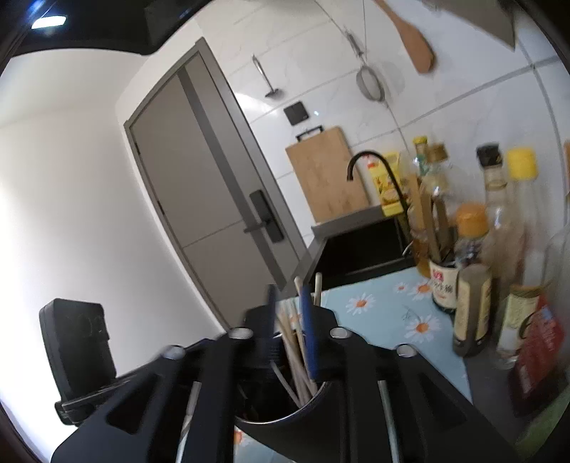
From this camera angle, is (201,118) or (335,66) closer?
(335,66)

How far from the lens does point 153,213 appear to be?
1.376m

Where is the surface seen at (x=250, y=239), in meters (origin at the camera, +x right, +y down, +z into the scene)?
(-0.184, 0.015, 1.174)

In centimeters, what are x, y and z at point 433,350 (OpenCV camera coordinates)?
(21.0, 16.2, 22.7)

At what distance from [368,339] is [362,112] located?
2.666 feet

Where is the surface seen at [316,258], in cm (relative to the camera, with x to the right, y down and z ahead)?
(11.1, 7.6, 75.4)

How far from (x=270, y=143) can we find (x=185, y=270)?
1082 millimetres

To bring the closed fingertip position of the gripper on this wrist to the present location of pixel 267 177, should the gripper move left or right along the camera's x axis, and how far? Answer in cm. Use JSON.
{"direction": "left", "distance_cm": 8.3}

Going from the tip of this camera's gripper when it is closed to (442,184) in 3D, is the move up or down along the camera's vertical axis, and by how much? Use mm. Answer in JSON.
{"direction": "up", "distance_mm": 106}

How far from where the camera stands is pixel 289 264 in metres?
1.147

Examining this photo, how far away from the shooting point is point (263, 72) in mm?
794

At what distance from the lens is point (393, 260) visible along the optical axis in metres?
0.831

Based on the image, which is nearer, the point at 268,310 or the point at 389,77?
the point at 268,310

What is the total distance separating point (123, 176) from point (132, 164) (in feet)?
0.428

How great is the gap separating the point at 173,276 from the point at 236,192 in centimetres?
81.2

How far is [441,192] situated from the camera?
0.759 feet

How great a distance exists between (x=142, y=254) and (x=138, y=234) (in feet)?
0.457

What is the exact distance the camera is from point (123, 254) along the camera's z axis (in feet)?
3.688

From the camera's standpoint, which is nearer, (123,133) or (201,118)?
(201,118)

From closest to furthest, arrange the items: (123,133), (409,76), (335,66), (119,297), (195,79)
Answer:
(409,76)
(335,66)
(195,79)
(119,297)
(123,133)

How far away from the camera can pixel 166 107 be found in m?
1.032

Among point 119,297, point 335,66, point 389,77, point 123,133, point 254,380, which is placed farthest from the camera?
point 123,133

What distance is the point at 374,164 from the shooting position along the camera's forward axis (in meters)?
0.774

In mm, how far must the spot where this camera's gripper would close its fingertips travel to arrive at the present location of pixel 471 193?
281

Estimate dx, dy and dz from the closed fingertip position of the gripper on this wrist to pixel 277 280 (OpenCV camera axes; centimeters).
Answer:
(-4.3, 20.9, 109.3)

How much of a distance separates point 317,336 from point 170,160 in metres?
1.397

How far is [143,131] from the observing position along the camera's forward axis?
115.3 cm
